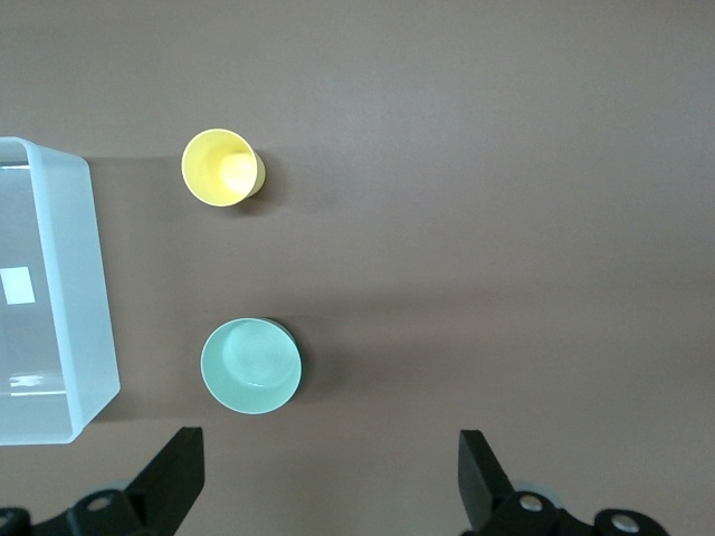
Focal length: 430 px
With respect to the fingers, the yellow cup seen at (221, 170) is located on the left.
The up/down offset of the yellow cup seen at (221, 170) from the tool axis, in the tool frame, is 15 centimetres up.
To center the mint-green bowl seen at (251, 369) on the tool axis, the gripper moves 13 centimetres left and 10 centimetres down.
